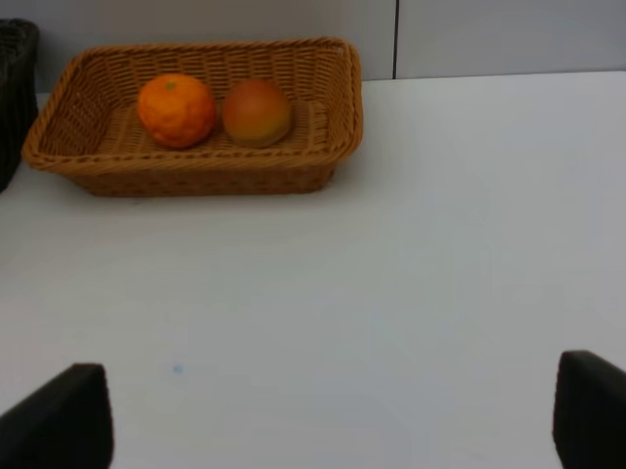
fingertips to the light basket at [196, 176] (centimetres): 43
